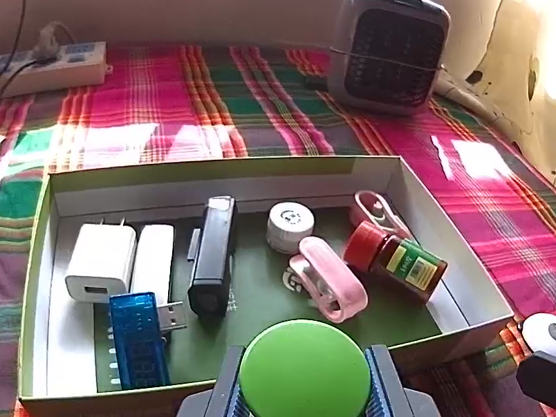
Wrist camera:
Q: length the red-lidded spice jar at (375, 250) please
(Unit: mm)
A: ~57 millimeters
Q: Who is nearer to the camera, the small heater at (391, 35) or the shallow green-and-white box at (60, 359)?
A: The shallow green-and-white box
Q: Jaw opening for the red-lidded spice jar at (375, 250)? (Unit: mm)
A: ~24 millimeters
Q: is the white cap at (290, 223) thinner than 44 millimeters across
A: Yes
Q: Camera-to-red-lidded spice jar at (375, 250) range? (Unit: mm)
A: ~239 millimeters
